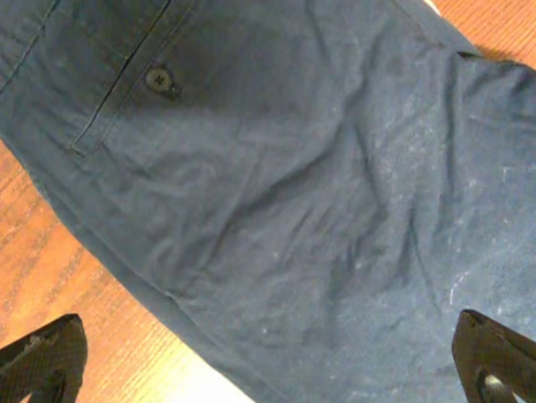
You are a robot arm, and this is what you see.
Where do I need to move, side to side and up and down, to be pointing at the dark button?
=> left by 6.9 centimetres / up by 4.8 centimetres
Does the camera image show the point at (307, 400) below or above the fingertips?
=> below
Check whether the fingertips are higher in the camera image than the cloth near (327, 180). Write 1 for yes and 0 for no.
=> 0
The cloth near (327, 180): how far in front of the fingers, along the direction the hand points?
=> 16.1 centimetres
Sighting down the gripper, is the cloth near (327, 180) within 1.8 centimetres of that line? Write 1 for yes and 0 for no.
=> 0
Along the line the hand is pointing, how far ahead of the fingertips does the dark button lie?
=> 17.7 centimetres
